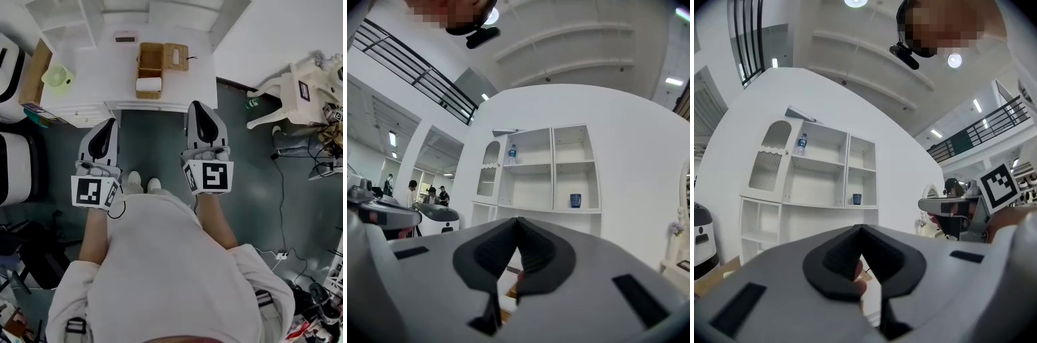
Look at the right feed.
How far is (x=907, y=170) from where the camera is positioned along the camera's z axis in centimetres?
143.9

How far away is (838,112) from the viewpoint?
1214 mm

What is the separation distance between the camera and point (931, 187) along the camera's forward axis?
60.34 inches

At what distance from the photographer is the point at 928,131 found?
4.348m

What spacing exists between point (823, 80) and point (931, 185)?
102.45 inches

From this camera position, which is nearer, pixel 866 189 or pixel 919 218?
pixel 866 189

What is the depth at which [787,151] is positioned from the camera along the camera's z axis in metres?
0.553

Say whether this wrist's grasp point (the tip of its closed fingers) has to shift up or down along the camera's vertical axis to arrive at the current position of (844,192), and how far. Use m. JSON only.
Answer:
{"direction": "down", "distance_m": 0.097}

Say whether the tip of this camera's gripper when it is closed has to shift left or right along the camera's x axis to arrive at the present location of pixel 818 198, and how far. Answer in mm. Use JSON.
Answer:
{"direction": "left", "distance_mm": 405}

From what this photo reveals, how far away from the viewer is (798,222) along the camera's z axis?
701 mm

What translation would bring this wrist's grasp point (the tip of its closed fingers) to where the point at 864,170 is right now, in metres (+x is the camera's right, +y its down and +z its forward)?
(-0.014, -0.068, 0.731)

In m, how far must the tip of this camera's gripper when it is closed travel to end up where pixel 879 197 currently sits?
1.014

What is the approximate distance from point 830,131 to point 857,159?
0.421 metres

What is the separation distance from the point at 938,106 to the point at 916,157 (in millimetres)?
3943

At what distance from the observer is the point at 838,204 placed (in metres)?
0.750

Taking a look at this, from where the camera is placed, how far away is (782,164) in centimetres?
52.7

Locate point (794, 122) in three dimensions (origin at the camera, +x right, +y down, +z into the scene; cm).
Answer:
(-55.0, -38.9, 63.6)

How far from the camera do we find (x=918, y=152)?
1754 millimetres

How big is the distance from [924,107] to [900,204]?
4923 millimetres

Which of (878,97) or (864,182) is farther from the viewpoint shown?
(878,97)

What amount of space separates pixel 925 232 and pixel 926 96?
16.875 ft

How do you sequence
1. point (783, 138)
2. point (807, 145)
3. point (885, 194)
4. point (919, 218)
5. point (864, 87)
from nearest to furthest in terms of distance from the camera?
point (783, 138) < point (807, 145) < point (885, 194) < point (919, 218) < point (864, 87)

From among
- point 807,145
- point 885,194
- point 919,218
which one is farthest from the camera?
point 919,218

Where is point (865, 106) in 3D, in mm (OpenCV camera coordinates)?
(18, -1094, 1525)

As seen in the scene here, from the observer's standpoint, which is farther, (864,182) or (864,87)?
(864,87)

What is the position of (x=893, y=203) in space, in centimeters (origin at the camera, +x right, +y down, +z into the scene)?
(33.1, 37.5, 115.1)

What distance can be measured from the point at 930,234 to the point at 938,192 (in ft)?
2.895
